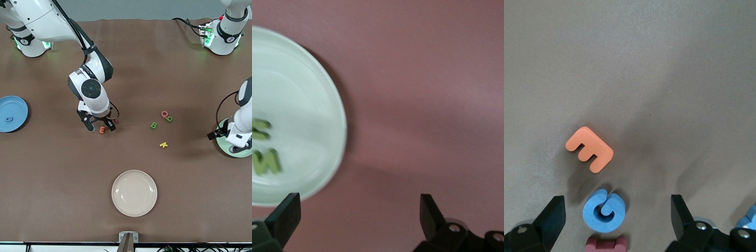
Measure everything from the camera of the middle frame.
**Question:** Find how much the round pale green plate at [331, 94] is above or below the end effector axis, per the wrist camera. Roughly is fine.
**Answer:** Nudge it 4 in up.

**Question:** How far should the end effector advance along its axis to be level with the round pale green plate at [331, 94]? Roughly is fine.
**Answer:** About 2 in along the axis.

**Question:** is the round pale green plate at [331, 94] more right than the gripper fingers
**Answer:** no

